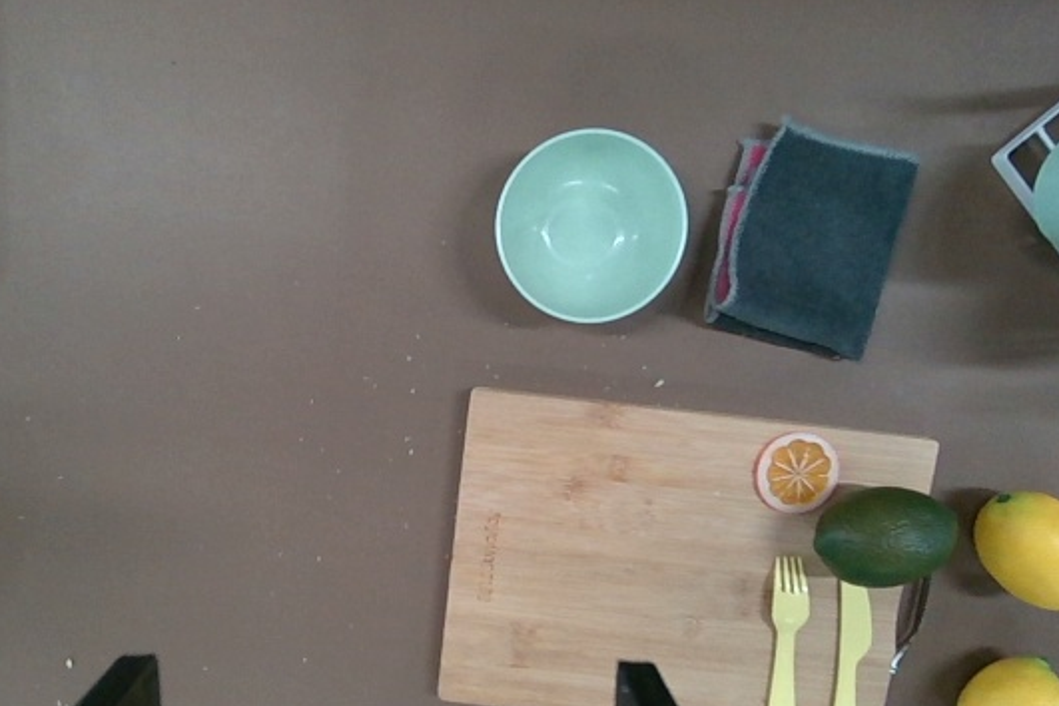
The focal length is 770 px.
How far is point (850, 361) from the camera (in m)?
0.539
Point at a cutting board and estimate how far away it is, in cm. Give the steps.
Pixel: (621, 539)
Edge pixels: (673, 692), (704, 412)
Span in pixels = √((704 - 673)² + (692 - 412)²) = 282 px
True span ≈ 21.0 cm
Depth = focal length · true span / span in pixels = 770 · 21.0 / 282 = 57.3 cm
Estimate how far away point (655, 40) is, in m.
0.515
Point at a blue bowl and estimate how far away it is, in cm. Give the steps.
Pixel: (593, 214)
Edge pixels: (591, 128), (591, 322)
Span in pixels = 322 - 128 = 194 px
True span ≈ 12.0 cm
Depth = focal length · true span / span in pixels = 770 · 12.0 / 194 = 47.6 cm
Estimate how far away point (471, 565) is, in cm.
56.2
